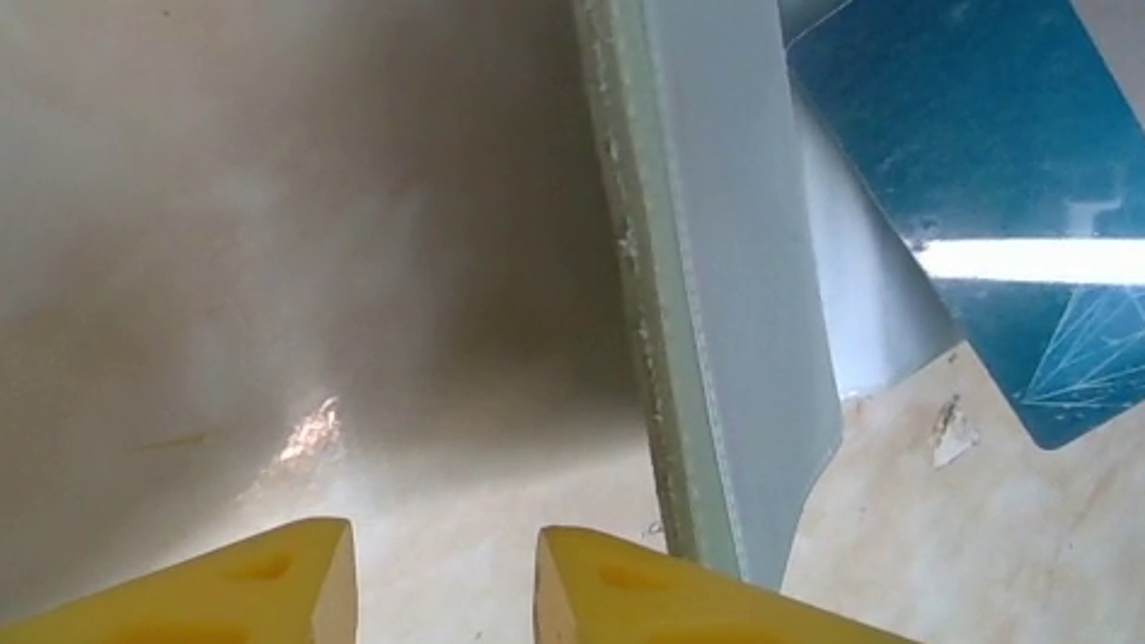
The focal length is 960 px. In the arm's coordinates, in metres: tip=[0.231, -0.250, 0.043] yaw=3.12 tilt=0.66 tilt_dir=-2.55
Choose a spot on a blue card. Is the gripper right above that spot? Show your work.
Blue card: pixel (1013, 90)
Spot straight below the gripper: (314, 472)
Offset right in the image ≈ 0.098 m
Offset up in the image ≈ 0.050 m
Image right, in the arm's axes = (cos(yaw), sin(yaw)) = (cos(3.12), sin(3.12)) = (-1.000, 0.022)
Image up, in the arm's axes = (-sin(yaw), cos(yaw)) = (-0.022, -1.000)
Move = offset right · image right + offset up · image up = 0.098 · (-1.000, 0.022) + 0.050 · (-0.022, -1.000) = (-0.099, -0.048) m
Target = tip + move = (0.231, -0.250) + (-0.099, -0.048) = (0.132, -0.298) m
Distance to move = √((-0.099)² + (-0.048)²) = 0.110 m
Lined up (within 0.02 m)? 0.110 ≥ 0.02, so no
